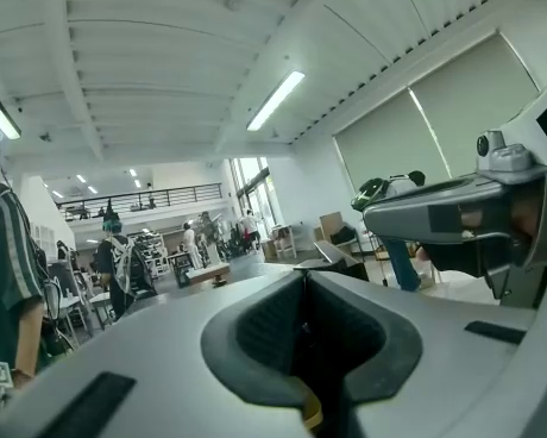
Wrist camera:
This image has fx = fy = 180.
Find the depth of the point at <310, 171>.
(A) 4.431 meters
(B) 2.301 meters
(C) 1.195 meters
(A) 4.431 meters
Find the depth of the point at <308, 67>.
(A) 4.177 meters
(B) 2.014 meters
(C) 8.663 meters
(B) 2.014 meters
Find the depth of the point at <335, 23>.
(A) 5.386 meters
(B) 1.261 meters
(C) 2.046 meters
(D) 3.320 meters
(B) 1.261 meters
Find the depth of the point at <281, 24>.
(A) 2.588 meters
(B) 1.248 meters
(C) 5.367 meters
(B) 1.248 meters
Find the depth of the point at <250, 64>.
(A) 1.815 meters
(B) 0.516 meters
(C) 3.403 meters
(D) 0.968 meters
(A) 1.815 meters
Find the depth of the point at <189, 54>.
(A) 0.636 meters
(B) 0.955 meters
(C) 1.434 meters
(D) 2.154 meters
(C) 1.434 meters
